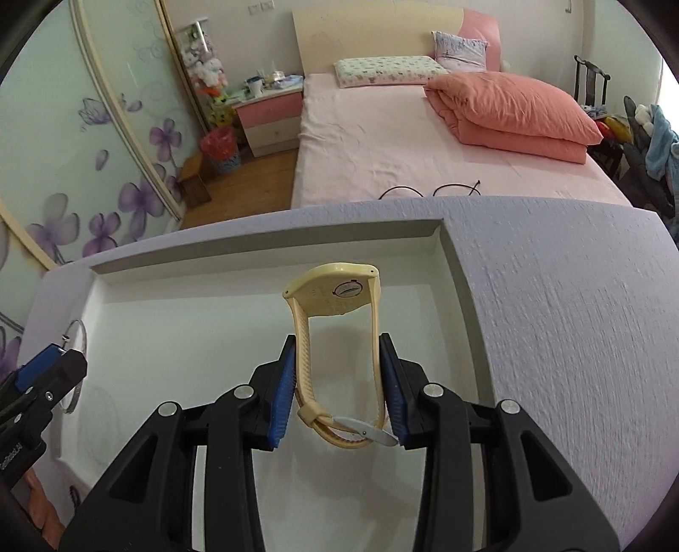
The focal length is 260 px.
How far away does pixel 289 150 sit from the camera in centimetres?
165.9

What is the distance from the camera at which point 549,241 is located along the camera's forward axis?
0.168 m

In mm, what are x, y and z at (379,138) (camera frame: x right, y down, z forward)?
(144, -487, 830)

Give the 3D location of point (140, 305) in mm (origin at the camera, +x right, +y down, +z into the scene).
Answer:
(-171, 26, 177)

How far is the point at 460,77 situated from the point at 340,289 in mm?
1075

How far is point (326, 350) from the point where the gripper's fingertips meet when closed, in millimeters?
19

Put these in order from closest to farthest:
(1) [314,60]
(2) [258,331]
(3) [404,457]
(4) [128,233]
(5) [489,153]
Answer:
(3) [404,457]
(2) [258,331]
(5) [489,153]
(4) [128,233]
(1) [314,60]

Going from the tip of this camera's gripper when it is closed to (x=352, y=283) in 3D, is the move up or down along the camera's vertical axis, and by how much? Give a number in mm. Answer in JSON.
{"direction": "up", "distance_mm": 33}

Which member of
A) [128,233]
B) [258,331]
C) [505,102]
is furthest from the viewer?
[128,233]

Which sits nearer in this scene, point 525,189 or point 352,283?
point 352,283

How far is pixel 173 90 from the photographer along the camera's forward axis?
3.910 ft

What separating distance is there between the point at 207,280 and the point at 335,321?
0.103 m

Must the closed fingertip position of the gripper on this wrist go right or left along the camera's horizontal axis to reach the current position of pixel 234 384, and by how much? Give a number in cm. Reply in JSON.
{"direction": "left", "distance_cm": 6.3}

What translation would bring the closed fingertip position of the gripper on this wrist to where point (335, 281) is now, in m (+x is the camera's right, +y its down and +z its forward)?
(-0.003, -0.034, -0.004)

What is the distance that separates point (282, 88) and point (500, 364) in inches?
70.24

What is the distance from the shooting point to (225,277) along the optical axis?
7.04 inches

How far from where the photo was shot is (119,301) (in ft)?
0.604

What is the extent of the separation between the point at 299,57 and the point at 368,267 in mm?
1961

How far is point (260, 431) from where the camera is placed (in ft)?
0.197

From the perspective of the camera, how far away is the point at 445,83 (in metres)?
0.778

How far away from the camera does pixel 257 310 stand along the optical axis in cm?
16.3

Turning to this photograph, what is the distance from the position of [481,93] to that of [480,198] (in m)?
0.772

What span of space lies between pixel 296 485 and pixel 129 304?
202 mm

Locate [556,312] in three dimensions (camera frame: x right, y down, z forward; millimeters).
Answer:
(154, 26, 136)

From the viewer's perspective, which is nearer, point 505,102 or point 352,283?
point 352,283

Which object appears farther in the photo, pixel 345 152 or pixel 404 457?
pixel 345 152

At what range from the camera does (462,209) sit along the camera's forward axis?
196 millimetres
